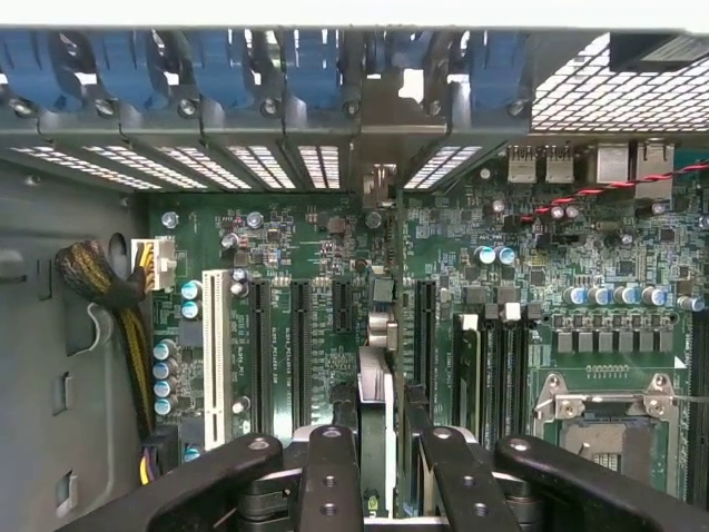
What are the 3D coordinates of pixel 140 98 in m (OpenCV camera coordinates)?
(-0.049, -0.039, 0.101)

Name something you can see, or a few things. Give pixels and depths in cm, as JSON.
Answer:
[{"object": "green motherboard", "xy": [298, 238], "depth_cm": 21.8}, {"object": "gpu", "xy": [375, 383], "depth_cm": 14.2}, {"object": "processor socket", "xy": [603, 415], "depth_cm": 22.2}]

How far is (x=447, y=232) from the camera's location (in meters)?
0.220

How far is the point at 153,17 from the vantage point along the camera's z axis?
0.067m

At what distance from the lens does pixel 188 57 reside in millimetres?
102

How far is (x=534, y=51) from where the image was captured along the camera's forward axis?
0.098 m

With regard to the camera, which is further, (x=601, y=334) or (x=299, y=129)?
(x=601, y=334)

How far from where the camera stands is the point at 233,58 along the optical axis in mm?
95

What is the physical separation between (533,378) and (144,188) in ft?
0.694

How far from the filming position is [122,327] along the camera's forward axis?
0.198 metres

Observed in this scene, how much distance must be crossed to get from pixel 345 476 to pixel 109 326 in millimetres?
134

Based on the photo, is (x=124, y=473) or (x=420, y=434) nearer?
(x=420, y=434)

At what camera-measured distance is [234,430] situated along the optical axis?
0.711 ft

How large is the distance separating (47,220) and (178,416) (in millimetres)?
114

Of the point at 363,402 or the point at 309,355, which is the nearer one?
the point at 363,402

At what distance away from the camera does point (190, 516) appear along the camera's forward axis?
81 millimetres

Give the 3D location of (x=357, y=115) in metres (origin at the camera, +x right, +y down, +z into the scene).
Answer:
(0.001, -0.038, 0.111)

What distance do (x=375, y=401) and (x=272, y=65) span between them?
9.7cm
